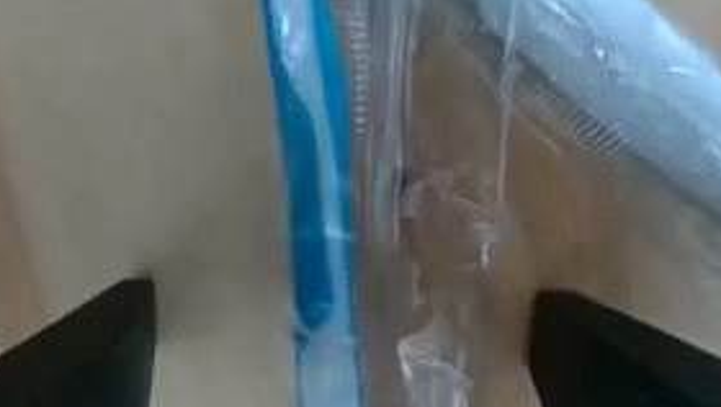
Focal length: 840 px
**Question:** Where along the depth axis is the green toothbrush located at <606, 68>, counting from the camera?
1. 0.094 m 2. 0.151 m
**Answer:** 1

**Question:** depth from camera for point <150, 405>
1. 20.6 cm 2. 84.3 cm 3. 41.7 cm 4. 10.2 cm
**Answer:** 4

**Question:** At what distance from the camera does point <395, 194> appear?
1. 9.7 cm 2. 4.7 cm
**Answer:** 1

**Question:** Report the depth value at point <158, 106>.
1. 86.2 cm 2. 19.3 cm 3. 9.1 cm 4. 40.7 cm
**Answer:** 3

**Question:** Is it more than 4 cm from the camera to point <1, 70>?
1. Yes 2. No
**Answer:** 1

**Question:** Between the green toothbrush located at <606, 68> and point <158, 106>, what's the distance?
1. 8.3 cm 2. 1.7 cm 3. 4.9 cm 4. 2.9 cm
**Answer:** 3

